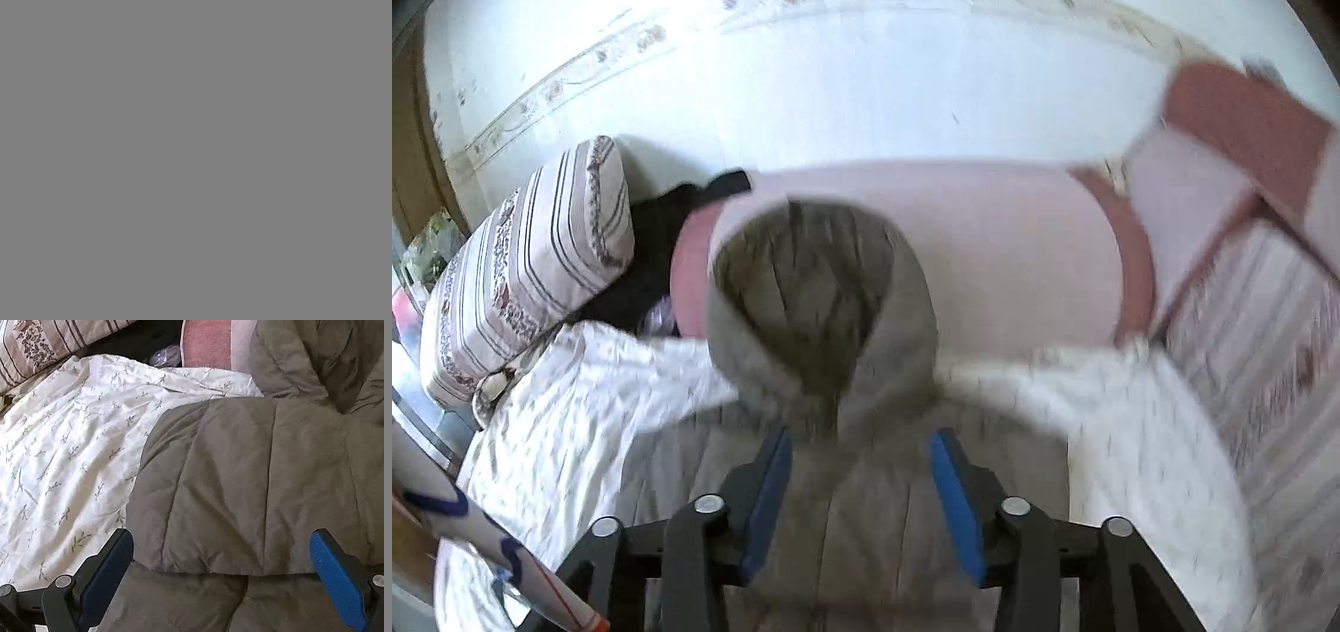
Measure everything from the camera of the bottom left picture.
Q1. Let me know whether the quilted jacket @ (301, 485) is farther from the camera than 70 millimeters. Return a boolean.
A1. true

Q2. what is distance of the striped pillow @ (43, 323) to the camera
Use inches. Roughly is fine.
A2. 13 inches

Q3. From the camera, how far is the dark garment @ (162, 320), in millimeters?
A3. 433 millimeters

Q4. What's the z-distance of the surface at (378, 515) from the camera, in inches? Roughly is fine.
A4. 5 inches

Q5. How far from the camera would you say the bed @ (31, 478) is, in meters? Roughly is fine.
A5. 0.29 meters

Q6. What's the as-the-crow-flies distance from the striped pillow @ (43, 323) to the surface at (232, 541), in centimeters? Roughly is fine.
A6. 51 centimeters

